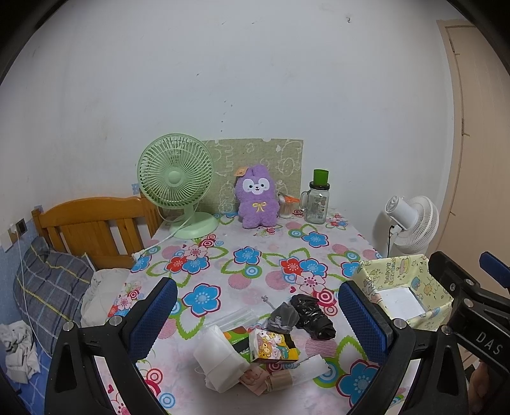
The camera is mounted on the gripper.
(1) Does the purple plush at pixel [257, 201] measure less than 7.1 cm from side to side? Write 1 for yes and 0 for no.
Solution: 0
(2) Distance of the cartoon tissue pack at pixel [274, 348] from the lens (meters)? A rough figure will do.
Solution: 0.24 m.
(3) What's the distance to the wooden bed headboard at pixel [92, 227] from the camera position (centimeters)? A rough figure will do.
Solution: 68 cm.
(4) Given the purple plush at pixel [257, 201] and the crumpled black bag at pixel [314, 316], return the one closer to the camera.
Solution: The crumpled black bag.
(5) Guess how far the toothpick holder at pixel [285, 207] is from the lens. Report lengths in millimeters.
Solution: 711 mm.
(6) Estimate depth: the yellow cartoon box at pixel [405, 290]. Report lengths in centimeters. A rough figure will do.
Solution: 35 cm.
